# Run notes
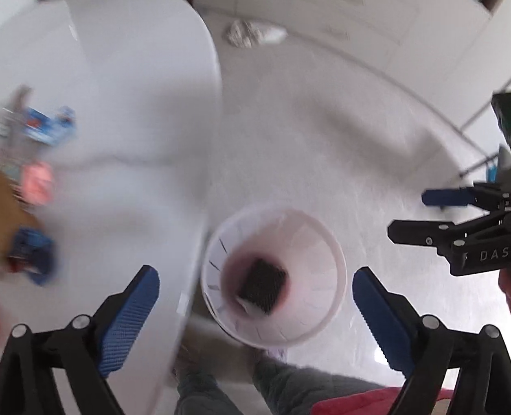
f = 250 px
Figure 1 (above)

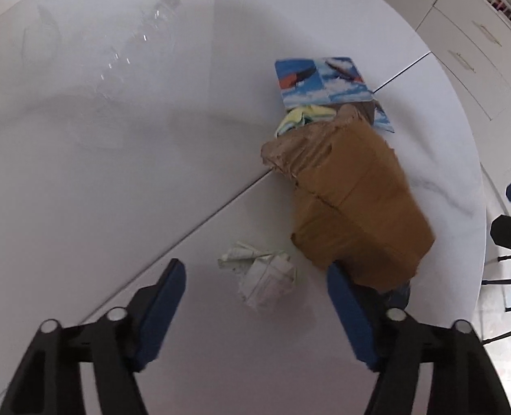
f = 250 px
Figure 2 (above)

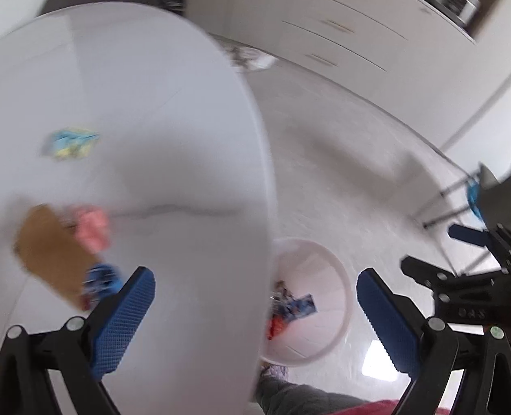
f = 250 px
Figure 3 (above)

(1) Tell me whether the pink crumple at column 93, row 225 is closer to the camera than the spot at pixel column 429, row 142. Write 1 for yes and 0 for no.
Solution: 1
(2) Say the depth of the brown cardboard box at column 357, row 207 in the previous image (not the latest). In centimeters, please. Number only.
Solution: 9.3
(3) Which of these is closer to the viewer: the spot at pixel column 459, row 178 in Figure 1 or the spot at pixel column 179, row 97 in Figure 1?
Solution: spot at pixel column 179, row 97 in Figure 1
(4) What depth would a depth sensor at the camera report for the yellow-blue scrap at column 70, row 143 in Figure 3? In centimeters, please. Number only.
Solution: 22.4
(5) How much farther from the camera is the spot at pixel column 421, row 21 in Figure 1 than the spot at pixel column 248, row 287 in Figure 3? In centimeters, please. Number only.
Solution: 69.8
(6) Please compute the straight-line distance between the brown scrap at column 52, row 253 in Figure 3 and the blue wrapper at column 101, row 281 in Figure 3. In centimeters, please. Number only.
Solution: 4.6
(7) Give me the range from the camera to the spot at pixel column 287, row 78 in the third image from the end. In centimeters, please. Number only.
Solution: 130.4
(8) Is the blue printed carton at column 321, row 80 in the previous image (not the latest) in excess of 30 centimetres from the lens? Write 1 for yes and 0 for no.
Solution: 0
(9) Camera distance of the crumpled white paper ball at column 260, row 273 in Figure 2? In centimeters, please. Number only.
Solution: 12.8
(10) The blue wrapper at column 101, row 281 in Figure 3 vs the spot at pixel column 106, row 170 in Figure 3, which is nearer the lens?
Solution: blue wrapper at column 101, row 281 in Figure 3
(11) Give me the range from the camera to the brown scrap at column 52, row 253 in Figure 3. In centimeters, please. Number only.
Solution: 14.2
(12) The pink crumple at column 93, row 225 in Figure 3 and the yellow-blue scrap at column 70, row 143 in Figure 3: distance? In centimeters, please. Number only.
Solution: 11.7
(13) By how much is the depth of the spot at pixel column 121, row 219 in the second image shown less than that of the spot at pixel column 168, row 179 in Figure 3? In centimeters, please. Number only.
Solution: 12.0
